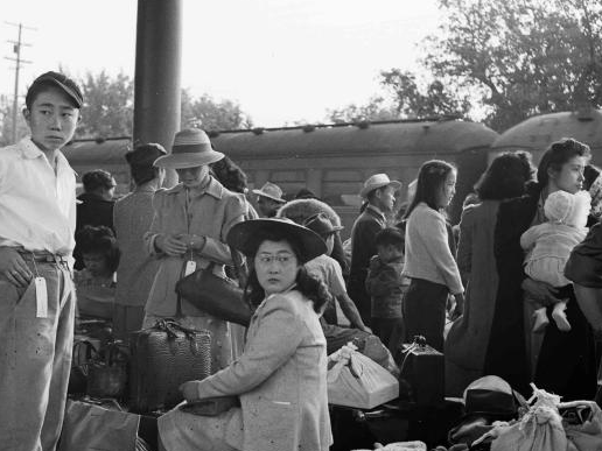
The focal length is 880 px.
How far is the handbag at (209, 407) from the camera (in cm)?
396.1
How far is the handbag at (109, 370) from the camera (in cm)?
466.4
